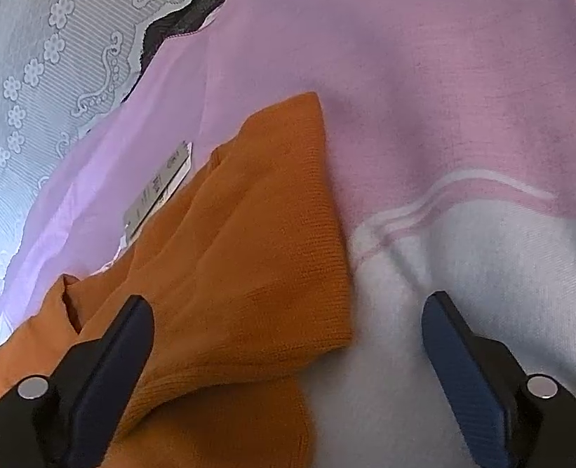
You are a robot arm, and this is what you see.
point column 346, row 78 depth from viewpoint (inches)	8
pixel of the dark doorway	No dark doorway visible
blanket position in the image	column 533, row 307
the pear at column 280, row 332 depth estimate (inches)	Not visible
